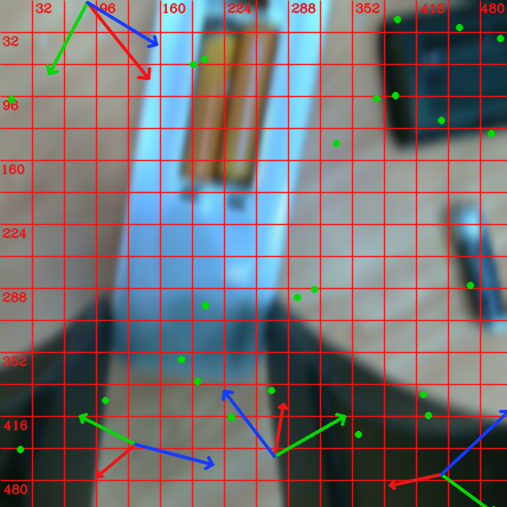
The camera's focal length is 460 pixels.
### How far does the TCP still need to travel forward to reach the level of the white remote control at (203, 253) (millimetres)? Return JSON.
{"value_mm": 6}

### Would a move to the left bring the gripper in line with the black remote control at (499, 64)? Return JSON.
{"value": false}

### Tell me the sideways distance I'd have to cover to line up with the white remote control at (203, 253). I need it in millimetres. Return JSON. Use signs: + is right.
{"right_mm": 4}

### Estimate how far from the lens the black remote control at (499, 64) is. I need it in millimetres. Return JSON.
{"value_mm": 142}

